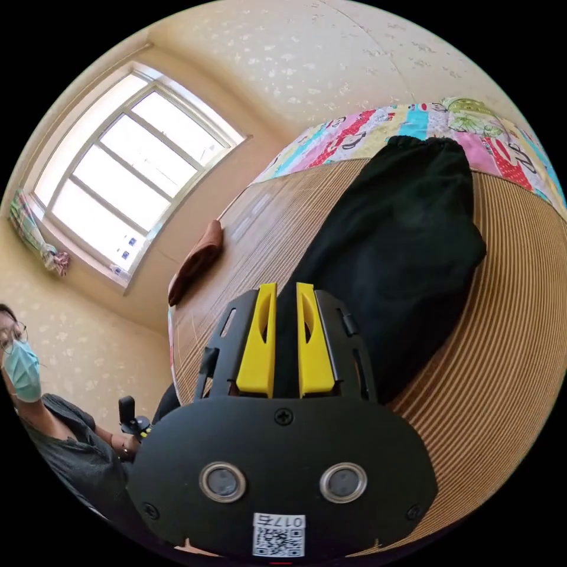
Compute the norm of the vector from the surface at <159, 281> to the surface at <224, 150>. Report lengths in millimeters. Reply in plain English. The distance separating the surface at <159, 281> and the surface at <224, 150> is roughly 1385 millimeters.
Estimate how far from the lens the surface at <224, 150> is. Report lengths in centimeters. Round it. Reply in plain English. In camera coordinates, the surface at <224, 150> has a depth of 119 centimeters.
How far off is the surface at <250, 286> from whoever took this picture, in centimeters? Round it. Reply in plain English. Measured from the camera, the surface at <250, 286> is 39 centimeters away.
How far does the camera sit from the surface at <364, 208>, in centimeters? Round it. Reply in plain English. The surface at <364, 208> has a depth from the camera of 27 centimeters.
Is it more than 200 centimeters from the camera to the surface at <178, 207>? No.
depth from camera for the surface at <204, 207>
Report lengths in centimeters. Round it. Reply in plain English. From where the picture was taken, the surface at <204, 207> is about 123 centimeters away.
